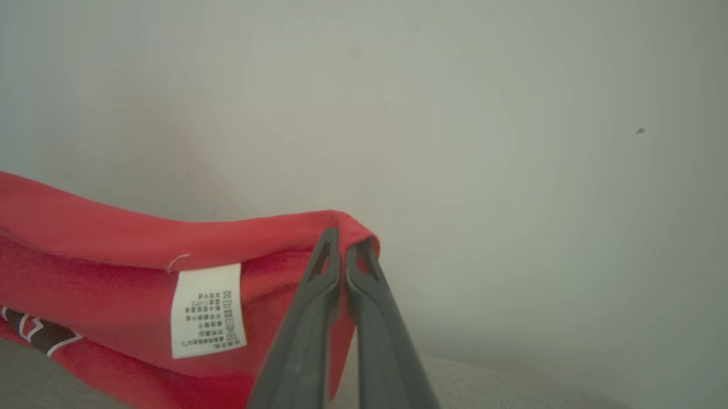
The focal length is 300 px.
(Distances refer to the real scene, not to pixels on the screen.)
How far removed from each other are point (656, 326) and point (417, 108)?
37.2 centimetres

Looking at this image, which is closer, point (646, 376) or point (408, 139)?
point (408, 139)

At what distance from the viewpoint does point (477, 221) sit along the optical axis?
12.02 inches

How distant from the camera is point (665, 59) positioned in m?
0.240

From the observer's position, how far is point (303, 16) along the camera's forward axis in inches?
10.11

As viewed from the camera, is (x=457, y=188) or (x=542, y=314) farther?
(x=542, y=314)

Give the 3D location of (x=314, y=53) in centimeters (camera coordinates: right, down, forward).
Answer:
(-4.3, -13.1, 26.6)

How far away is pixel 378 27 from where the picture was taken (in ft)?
0.837

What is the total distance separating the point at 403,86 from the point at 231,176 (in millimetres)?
195

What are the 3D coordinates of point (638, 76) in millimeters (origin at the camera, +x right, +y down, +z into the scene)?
(224, -105, 247)

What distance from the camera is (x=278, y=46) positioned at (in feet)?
0.874

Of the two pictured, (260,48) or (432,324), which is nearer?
(260,48)

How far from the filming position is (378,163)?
29.4 centimetres

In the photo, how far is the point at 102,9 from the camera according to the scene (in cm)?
26.7

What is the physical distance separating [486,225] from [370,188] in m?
0.123

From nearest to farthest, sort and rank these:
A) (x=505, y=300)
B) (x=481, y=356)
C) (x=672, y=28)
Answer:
(x=672, y=28) < (x=505, y=300) < (x=481, y=356)

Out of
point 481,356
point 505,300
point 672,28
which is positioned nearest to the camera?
point 672,28

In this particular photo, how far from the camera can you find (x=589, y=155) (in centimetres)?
27.2

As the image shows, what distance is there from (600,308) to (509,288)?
0.350ft

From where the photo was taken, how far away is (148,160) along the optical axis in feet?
1.038

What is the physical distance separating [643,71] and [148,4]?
0.425 metres

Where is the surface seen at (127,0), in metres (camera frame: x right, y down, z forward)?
(-0.211, -0.184, 0.262)

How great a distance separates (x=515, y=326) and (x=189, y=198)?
40.7 cm
